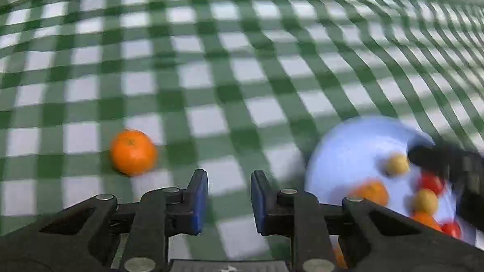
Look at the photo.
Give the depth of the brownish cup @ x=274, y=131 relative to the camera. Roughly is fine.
Not in frame.
